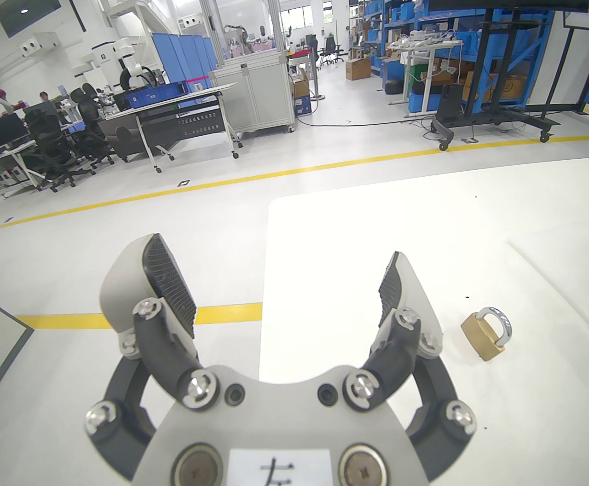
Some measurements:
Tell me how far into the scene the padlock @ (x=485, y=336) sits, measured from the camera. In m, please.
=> Somewhere near 0.223 m.
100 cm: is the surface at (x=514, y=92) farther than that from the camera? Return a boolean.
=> true
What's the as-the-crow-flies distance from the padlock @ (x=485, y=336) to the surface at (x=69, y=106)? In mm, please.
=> The distance is about 5053 mm.
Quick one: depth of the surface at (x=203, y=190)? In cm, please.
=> It's roughly 219.4 cm from the lens.
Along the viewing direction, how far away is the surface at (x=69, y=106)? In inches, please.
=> I'd say 121.1 in.
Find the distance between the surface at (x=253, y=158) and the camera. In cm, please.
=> I'd estimate 257.3 cm.
